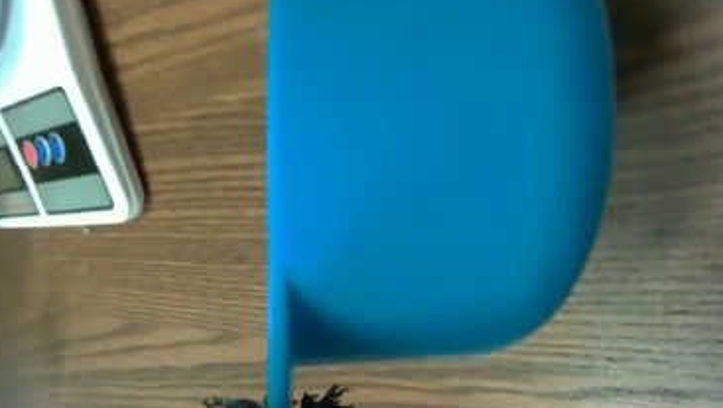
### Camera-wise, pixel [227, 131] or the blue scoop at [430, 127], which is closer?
The blue scoop at [430, 127].

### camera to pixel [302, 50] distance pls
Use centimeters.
Its depth is about 8.1 centimeters.

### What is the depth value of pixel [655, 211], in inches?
It's about 6.0 inches away.

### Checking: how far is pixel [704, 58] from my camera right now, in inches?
I'd estimate 5.4 inches.

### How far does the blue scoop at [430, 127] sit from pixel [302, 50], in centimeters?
They're about 1.9 centimeters apart.

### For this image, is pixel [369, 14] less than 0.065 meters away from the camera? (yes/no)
no

